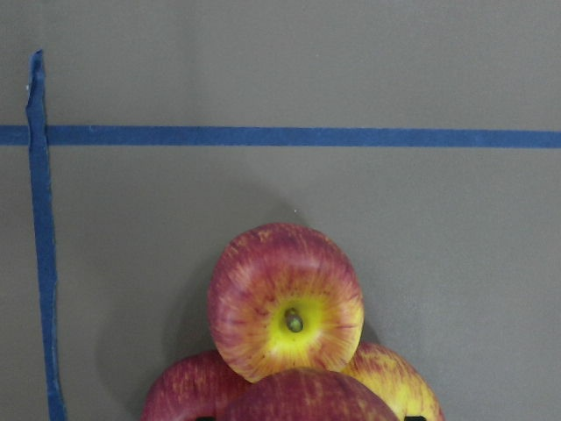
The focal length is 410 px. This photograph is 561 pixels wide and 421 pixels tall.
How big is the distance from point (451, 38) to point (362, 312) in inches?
5.85

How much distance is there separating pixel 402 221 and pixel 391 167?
30mm

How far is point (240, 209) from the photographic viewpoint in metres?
0.210

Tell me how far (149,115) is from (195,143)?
2.6cm

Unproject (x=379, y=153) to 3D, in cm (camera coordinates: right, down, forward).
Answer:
(5.2, -3.1, 21.4)

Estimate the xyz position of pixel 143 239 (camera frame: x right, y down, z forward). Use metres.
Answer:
(-0.070, 0.014, 0.207)

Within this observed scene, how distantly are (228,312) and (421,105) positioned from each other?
0.474ft

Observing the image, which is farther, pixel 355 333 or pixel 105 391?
pixel 105 391

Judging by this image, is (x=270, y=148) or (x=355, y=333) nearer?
(x=355, y=333)

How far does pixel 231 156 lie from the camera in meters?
0.207

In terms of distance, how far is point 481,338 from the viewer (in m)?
0.235

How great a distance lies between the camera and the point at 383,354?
0.644 ft

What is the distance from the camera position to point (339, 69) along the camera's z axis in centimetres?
20.7

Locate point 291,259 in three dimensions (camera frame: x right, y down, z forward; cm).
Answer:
(0.4, 1.8, 15.8)

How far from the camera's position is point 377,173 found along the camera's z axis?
215 millimetres

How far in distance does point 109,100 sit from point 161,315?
111mm

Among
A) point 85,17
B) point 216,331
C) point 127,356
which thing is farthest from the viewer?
point 127,356

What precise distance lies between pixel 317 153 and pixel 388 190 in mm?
43

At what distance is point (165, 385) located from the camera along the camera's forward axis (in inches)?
7.10

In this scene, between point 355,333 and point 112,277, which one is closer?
point 355,333

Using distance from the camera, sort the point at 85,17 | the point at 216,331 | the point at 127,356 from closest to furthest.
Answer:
1. the point at 216,331
2. the point at 85,17
3. the point at 127,356

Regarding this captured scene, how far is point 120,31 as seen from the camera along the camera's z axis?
194 mm

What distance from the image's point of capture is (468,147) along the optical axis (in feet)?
0.718
